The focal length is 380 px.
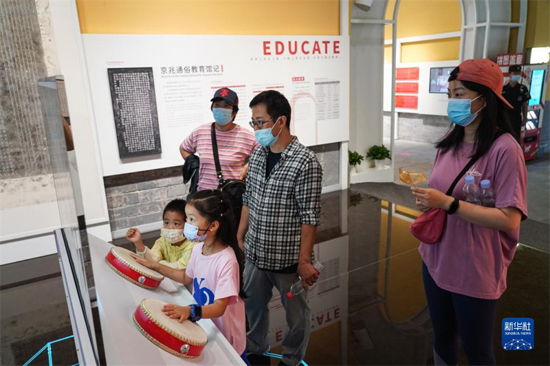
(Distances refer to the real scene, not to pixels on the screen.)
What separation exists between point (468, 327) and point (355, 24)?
536 cm

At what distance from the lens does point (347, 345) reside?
2.53 m

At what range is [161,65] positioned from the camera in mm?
4207

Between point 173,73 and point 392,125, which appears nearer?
point 173,73

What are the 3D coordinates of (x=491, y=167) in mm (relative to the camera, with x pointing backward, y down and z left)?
(-1540, -63, -867)

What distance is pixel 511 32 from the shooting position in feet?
26.4

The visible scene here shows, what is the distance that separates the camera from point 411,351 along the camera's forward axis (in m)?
2.45

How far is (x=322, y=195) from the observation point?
5570mm

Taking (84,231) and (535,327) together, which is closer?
(84,231)

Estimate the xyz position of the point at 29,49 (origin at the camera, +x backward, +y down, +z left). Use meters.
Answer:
(-0.67, -0.23, 0.43)

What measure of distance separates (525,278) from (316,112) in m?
3.20

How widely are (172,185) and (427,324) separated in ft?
10.3

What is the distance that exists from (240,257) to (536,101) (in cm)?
840

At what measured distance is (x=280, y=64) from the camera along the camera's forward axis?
16.4ft

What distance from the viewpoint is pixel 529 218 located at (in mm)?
4668

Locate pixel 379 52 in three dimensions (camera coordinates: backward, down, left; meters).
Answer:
(-6.32, -2.15, -1.71)

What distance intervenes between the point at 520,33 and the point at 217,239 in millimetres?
8907

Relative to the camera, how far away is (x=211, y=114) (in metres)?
4.56

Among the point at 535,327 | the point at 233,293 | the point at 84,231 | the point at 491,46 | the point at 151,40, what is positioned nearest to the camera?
the point at 84,231

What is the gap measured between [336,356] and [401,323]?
601 millimetres

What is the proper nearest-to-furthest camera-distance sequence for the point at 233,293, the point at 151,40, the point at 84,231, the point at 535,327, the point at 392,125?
the point at 84,231
the point at 233,293
the point at 535,327
the point at 151,40
the point at 392,125

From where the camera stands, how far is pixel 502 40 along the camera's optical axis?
7.94 metres

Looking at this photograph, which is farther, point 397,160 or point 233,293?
point 397,160
